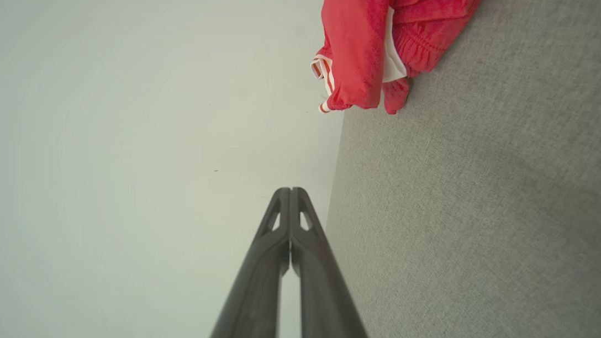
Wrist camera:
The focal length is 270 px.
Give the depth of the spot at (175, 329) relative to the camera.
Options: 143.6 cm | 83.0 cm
83.0 cm
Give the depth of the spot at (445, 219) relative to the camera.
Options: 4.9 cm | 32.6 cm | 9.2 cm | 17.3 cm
17.3 cm
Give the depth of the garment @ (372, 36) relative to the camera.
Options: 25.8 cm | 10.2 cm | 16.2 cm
16.2 cm
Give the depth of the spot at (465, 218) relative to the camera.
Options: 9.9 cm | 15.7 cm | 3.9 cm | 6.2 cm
15.7 cm
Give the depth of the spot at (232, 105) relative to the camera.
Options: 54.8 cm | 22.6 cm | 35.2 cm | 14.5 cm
54.8 cm
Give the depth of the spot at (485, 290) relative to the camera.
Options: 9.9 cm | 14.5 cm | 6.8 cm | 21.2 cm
14.5 cm
